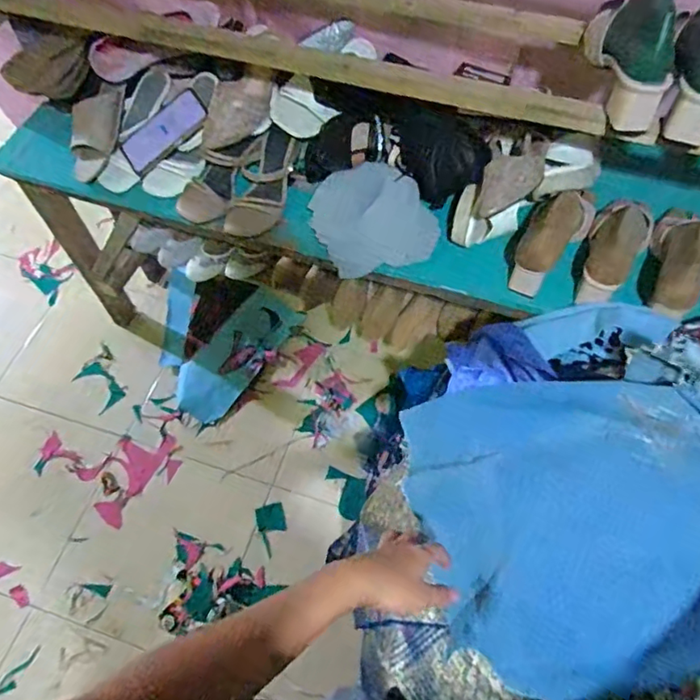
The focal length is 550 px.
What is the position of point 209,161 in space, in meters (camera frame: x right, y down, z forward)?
(-0.246, -0.333, 0.975)

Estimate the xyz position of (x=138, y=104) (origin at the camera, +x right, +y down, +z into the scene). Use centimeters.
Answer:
(-37.6, -43.9, 99.2)

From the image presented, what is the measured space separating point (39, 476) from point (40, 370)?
0.305 m

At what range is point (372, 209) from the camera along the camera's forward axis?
86.1 centimetres

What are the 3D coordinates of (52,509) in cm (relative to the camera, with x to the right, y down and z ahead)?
(-72.6, 39.0, 139.1)

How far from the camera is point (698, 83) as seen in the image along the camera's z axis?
0.605 m

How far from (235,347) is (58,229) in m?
0.509

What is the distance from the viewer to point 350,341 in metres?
1.523

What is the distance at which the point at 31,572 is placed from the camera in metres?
1.317

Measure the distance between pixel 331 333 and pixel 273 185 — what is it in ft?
2.047

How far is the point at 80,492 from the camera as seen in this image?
1398 millimetres

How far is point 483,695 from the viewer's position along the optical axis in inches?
24.25

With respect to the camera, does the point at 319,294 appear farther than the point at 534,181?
Yes

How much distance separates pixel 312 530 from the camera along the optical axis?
1.319 meters

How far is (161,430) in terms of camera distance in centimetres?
144.9

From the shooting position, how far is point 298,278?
1353 millimetres

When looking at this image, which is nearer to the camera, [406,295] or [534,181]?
[534,181]

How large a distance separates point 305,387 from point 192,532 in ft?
1.444

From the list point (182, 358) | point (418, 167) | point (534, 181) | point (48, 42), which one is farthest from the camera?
point (182, 358)

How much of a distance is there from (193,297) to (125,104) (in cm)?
65.5

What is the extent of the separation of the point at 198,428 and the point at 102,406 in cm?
26.8

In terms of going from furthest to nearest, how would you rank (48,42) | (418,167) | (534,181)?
(48,42), (418,167), (534,181)

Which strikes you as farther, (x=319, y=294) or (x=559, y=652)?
(x=319, y=294)
